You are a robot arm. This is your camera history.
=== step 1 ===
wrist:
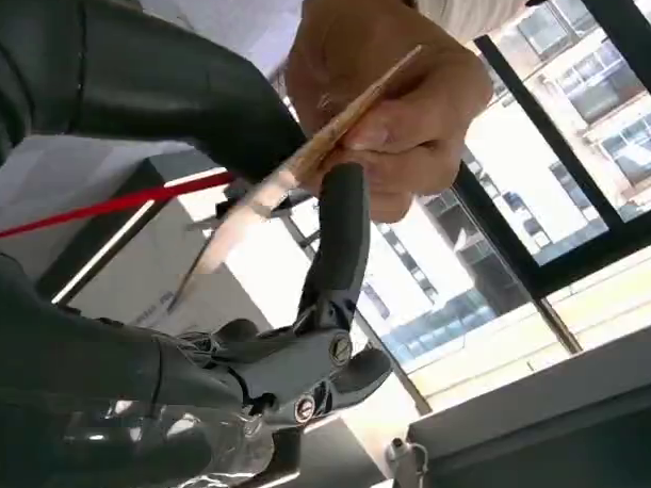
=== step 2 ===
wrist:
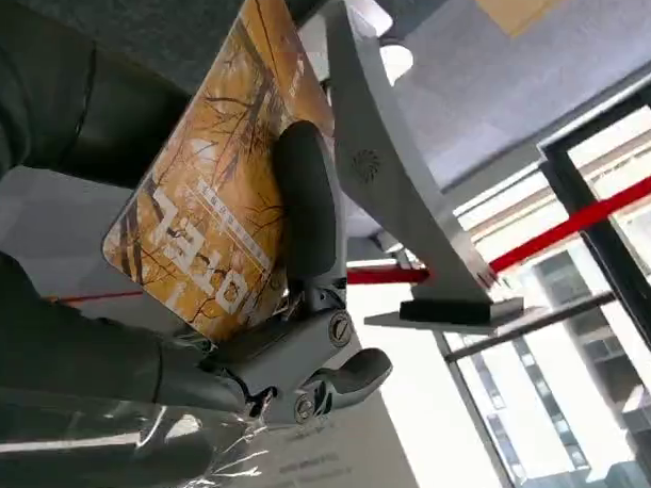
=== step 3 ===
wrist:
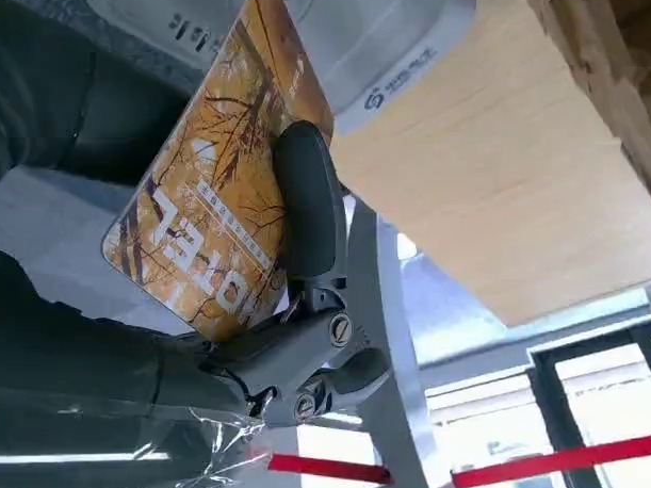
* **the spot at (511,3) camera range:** 0.20m
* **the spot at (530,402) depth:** 3.88m
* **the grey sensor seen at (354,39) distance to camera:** 0.17m
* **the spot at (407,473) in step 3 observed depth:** 1.13m
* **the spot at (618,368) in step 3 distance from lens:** 3.70m
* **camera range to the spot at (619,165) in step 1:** 3.46m
